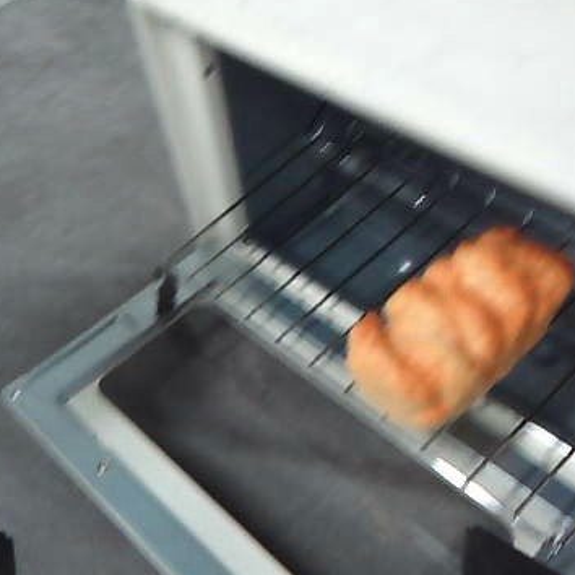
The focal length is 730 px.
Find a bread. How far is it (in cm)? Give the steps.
Location: (455, 330)
Edges: (369, 400), (552, 249)
Size in pixels = √((552 − 369)² + (400 − 249)²) = 237 px
Actual size ≈ 10.6 cm
Depth = focal length × actual size ÷ size in pixels = 730 × 10.6 ÷ 237 = 32.6 cm
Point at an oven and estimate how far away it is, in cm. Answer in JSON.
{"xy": [307, 518], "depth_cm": 39.2}
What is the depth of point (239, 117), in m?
0.395
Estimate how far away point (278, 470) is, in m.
0.411
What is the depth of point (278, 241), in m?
0.466
